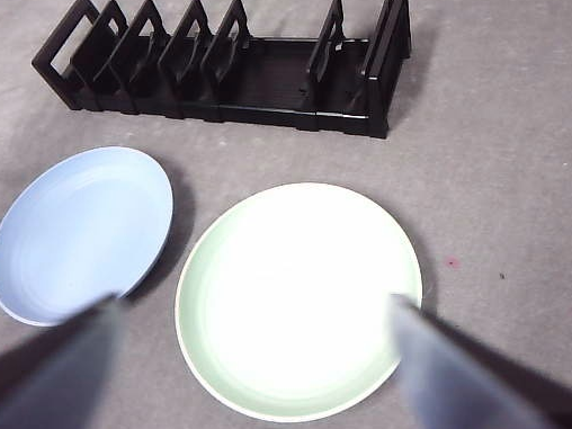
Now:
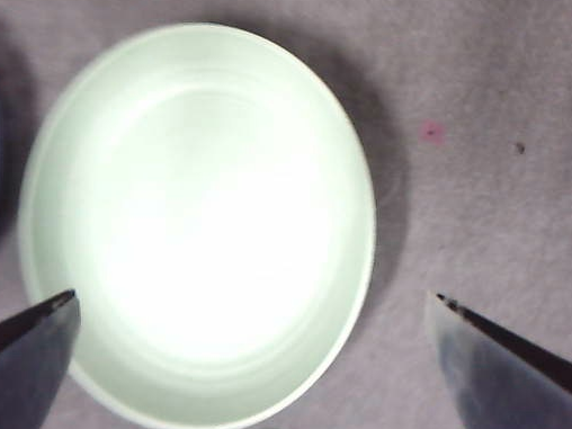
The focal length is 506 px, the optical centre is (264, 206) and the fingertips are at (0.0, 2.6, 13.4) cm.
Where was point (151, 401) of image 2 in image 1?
[232, 397]
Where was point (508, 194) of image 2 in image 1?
[495, 299]
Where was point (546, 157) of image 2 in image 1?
[516, 282]
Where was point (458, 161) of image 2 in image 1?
[467, 279]
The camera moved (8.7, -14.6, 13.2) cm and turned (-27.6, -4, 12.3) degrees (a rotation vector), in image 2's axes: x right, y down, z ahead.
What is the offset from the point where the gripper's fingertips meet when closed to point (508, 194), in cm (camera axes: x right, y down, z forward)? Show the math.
In image 1: (495, 299)
Lens distortion: small
Corrected for the turn = (495, 299) rotated by (27.6, 4, -12.3) degrees = (542, -12)
Shift in y = -12 − 194 = -206 px
Pixels from centre = -12 − 206 = -218 px
Depth = (focal length × move down − pixels from centre × move ahead) ÷ shift = (506 × (-14.6) − (-218) × 13.2) ÷ (-206) = (-7387.6 − (-2877.6)) ÷ (-206) = -4510 ÷ (-206) = 21.9 cm
Right of the camera = (x − centre x) × depth ÷ focal length = (508 − 264) × 21.9 ÷ 506 = 10.6 cm
Down from the camera = (y − centre y) × depth ÷ focal length = (194 − 206) × 21.9 ÷ 506 = -0.5 cm
From the fingertips = (right, down, depth) − fingertips = (10.6, -0.5, 21.9) − (0.0, 2.6, 13.4) = (10.6, -3.1, 8.5) cm
Between the fingers? no
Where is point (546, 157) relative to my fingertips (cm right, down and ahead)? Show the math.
In image 1: (516, 282)
Lens distortion: small
Corrected for the turn = (516, 282) rotated by (27.6, 4, -12.3) degrees = (567, -38)
Shift in y = -38 − 157 = -195 px
Pixels from centre = -38 − 206 = -244 px
Depth = (focal length × move down − pixels from centre × move ahead) ÷ shift = (506 × (-14.6) − (-244) × 13.2) ÷ (-195) = (-7387.6 − (-3220.8)) ÷ (-195) = -4166.8 ÷ (-195) = 21.4 cm
Right of the camera = (x − centre x) × depth ÷ focal length = (546 − 264) × 21.4 ÷ 506 = 11.9 cm
Down from the camera = (y − centre y) × depth ÷ focal length = (157 − 206) × 21.4 ÷ 506 = -2.1 cm
From the fingertips = (right, down, depth) − fingertips = (11.9, -2.1, 21.4) − (0.0, 2.6, 13.4) = (11.9, -4.7, 8.0) cm
Between the fingers? no
